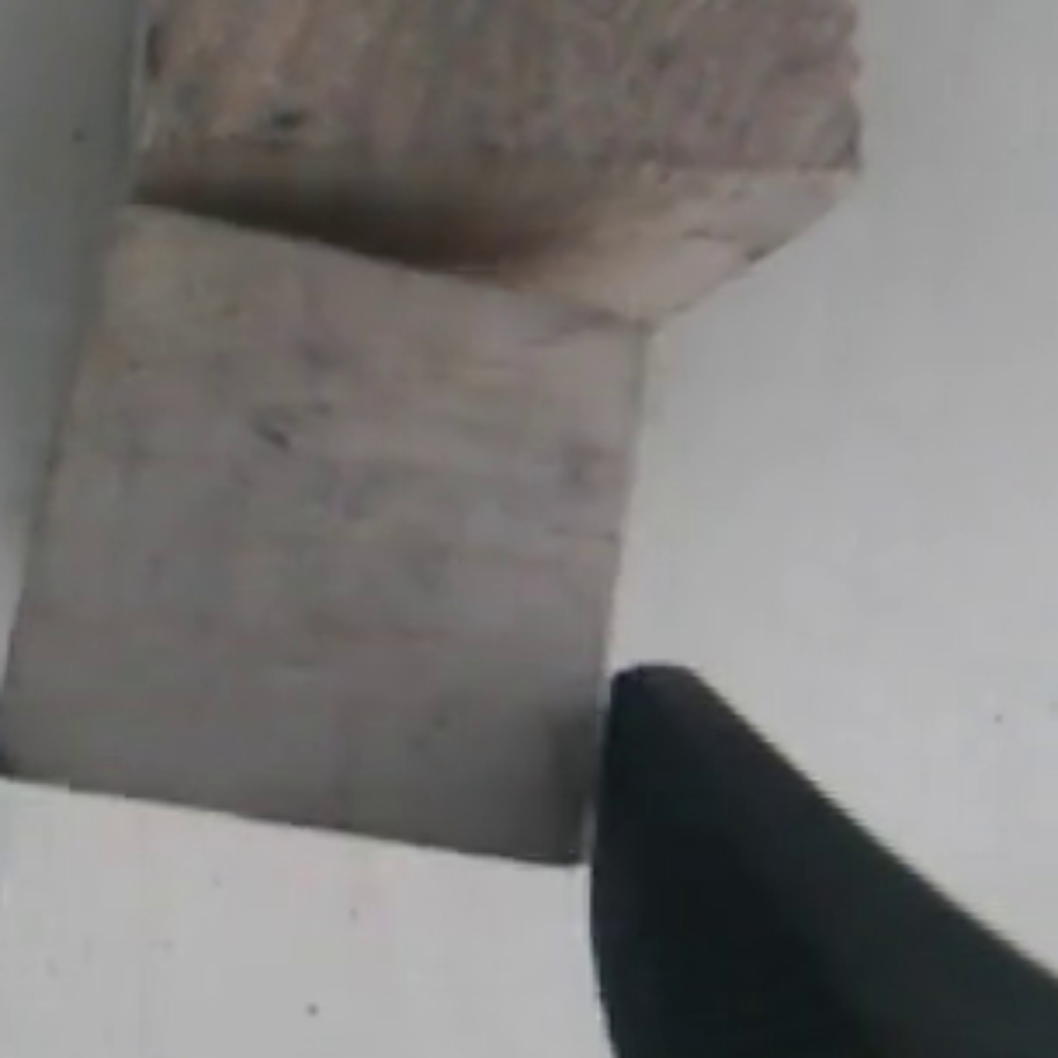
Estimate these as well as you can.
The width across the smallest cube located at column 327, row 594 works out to 4 cm.
